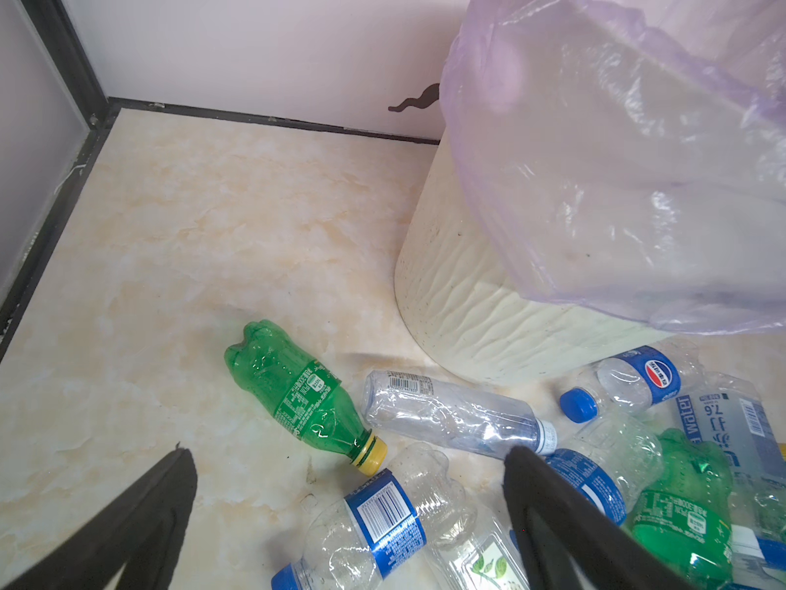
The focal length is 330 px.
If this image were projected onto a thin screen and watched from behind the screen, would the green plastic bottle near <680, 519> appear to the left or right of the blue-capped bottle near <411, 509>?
left
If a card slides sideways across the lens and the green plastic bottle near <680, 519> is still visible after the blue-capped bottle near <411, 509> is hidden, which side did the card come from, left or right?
left
